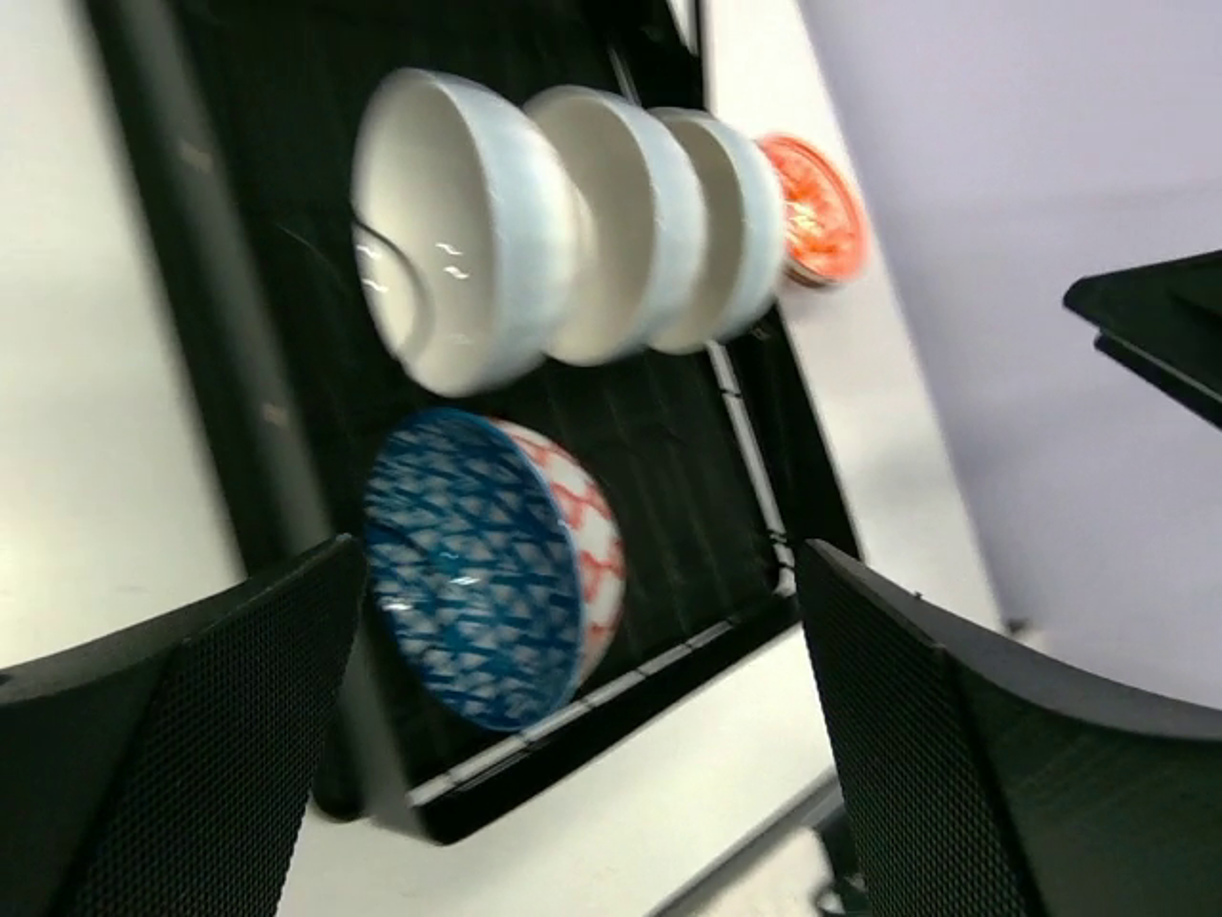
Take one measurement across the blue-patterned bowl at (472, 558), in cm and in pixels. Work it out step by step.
True size: about 11.7 cm
Edges: (405, 421), (543, 717)
Size in the image = sqrt((543 - 405)^2 + (717 - 421)^2) = 327 px
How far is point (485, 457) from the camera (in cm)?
29.7
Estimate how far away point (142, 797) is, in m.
0.079
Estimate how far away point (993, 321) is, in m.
0.709
